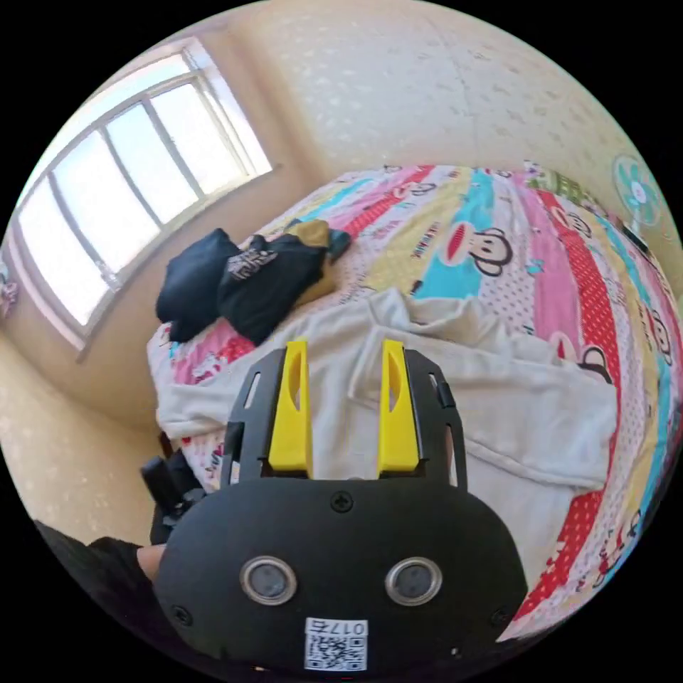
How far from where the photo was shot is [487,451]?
0.181m

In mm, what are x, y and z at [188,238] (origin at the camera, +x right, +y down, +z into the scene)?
(-962, -695, 917)

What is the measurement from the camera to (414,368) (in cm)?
9.4

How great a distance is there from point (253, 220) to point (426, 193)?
1145mm

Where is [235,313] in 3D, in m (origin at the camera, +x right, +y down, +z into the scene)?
(-0.235, -0.079, 0.398)

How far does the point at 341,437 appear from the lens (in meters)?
0.244

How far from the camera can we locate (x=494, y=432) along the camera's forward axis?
0.190 meters

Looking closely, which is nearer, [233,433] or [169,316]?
[233,433]

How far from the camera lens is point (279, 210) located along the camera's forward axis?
123.5 centimetres

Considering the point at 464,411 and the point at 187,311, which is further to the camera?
the point at 187,311

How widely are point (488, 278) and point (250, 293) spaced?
1.588 feet

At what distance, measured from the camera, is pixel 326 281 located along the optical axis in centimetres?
40.4

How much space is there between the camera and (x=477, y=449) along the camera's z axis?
18.7 centimetres

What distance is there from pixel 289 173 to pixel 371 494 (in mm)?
1817

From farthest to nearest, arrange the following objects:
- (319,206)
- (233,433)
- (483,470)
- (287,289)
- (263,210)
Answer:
(263,210), (319,206), (287,289), (483,470), (233,433)

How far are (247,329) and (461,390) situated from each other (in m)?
0.403

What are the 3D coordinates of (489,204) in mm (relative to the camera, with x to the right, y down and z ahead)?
(487, -479, 446)

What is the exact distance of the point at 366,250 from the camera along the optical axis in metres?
0.456

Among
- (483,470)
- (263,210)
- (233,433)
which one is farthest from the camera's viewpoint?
(263,210)

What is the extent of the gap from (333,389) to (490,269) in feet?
1.234

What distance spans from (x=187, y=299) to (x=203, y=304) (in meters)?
0.055

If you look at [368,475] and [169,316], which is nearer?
[368,475]

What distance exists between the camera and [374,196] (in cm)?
69.5
